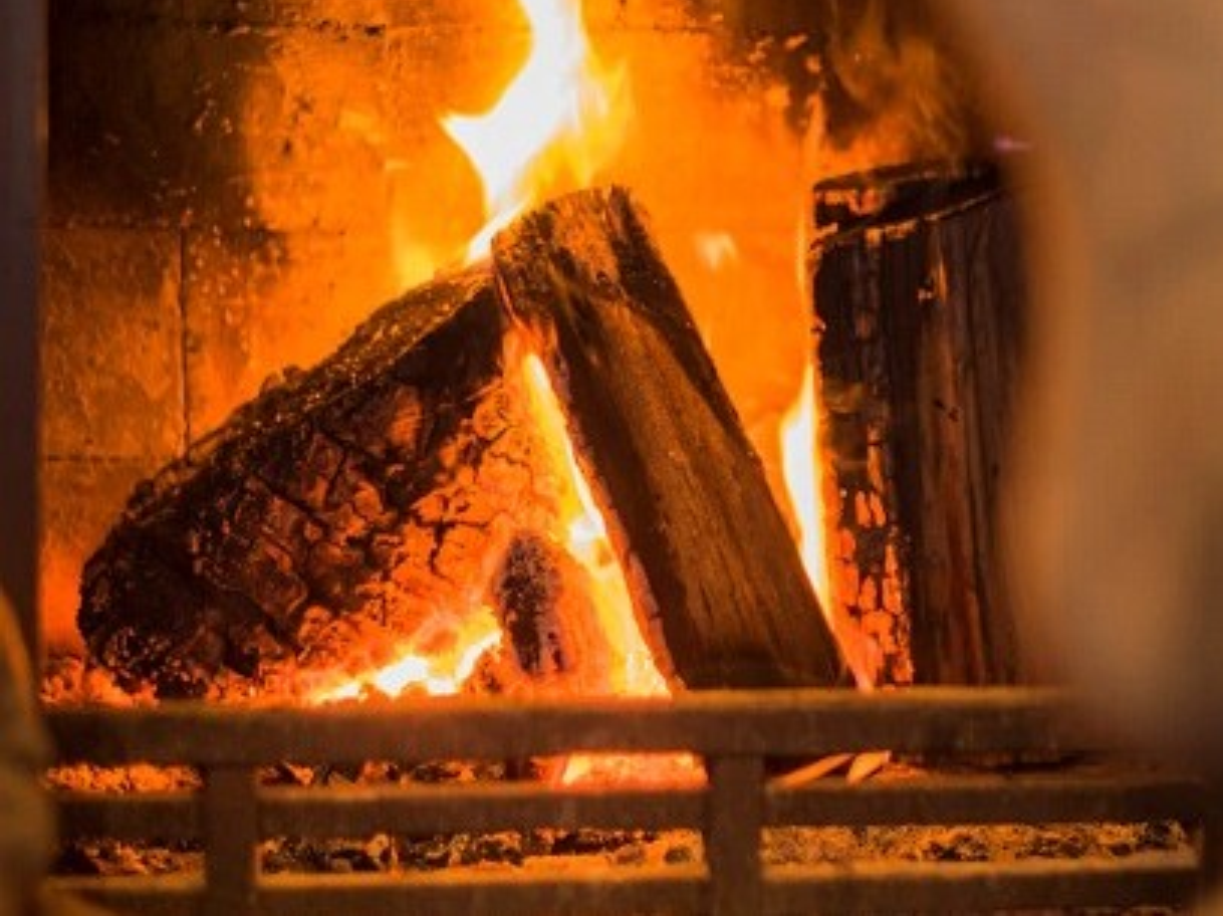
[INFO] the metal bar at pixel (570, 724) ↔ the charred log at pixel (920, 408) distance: 0.23 meters.
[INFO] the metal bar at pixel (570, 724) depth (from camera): 1.30 meters.
